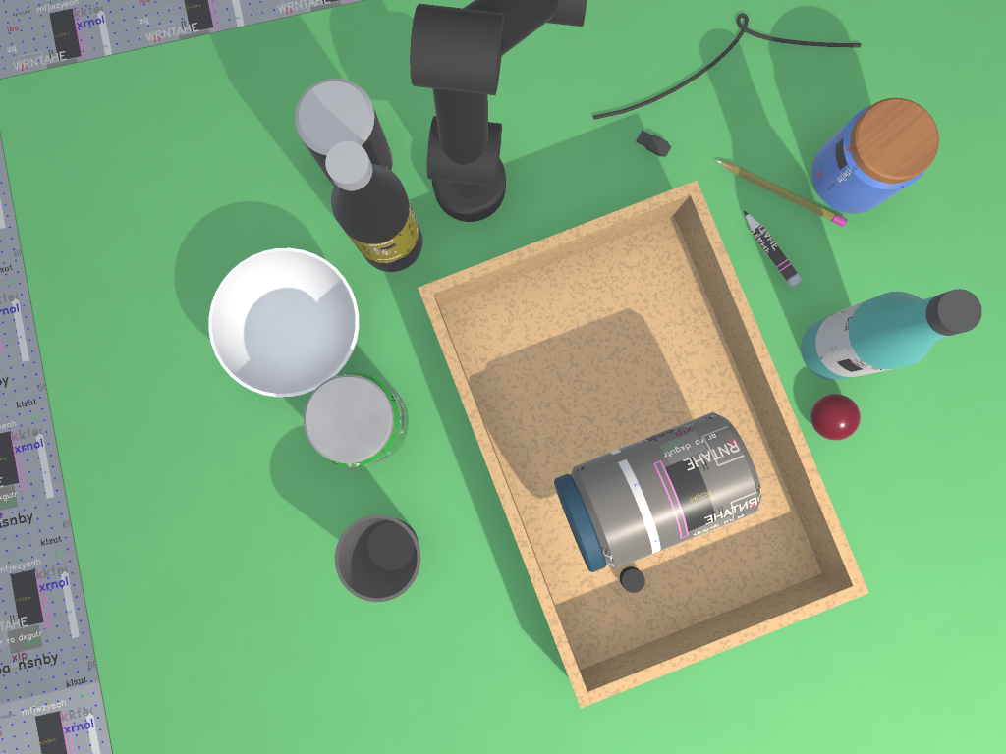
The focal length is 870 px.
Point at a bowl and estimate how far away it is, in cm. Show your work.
Position in the image: (283, 322)
Endpoints: (208, 322), (358, 322)
Apparent size = 358 - 208 = 150 px
Real size ≈ 13.2 cm
Depth = focal length · real size / apparent size = 870 · 13.2 / 150 = 76.6 cm
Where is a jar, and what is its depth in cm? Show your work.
Position in the image: (875, 155)
Endpoints: (826, 203), (925, 110)
Apparent size = √((925 - 826)² + (203 - 110)²) = 136 px
Real size ≈ 11.6 cm
Depth = focal length · real size / apparent size = 870 · 11.6 / 136 = 74.2 cm
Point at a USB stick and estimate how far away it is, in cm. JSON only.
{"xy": [653, 143], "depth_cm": 82.6}
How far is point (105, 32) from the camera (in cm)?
158.2
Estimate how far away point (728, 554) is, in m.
0.802
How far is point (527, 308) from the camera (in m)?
0.821
